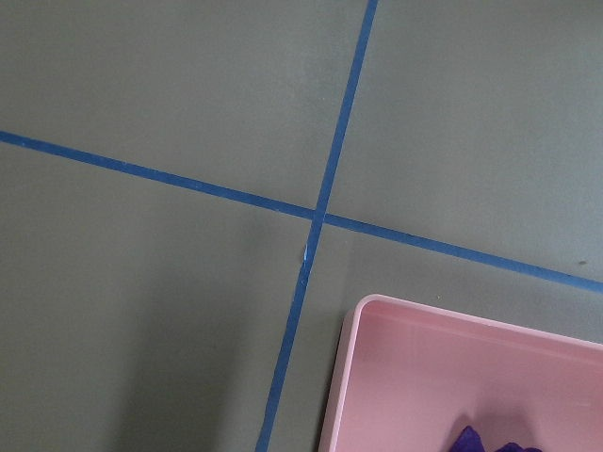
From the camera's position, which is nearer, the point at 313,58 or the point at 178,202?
the point at 178,202

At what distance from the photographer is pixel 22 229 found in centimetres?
39.4

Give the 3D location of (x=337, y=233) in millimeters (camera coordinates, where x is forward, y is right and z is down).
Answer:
(410, 33, 8)

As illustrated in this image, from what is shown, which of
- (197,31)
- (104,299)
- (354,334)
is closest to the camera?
(354,334)

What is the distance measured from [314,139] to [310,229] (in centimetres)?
8.9

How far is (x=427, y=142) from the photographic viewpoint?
1.420ft

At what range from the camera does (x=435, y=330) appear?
396mm

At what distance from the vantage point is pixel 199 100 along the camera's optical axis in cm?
42.7

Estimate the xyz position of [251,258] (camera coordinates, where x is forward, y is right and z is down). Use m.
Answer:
(0.401, -0.047, 0.031)

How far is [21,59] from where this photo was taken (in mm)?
425

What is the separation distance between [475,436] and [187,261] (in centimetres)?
29.6

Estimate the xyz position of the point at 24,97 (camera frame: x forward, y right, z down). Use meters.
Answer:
(0.418, -0.268, -0.122)

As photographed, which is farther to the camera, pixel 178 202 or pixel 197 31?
pixel 197 31

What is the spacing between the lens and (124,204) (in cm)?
40.4

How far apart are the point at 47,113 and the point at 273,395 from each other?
1.111ft

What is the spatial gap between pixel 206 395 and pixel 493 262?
28.9 cm

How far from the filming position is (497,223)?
1.382ft

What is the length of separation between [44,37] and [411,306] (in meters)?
0.43

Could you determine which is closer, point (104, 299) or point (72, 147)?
point (104, 299)

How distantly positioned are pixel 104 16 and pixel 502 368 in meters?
0.51

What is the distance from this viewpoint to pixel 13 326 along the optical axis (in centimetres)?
37.7

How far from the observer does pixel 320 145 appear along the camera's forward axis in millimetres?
426

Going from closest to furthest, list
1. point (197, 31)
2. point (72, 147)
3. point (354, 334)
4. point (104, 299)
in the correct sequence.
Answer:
point (354, 334) → point (104, 299) → point (72, 147) → point (197, 31)
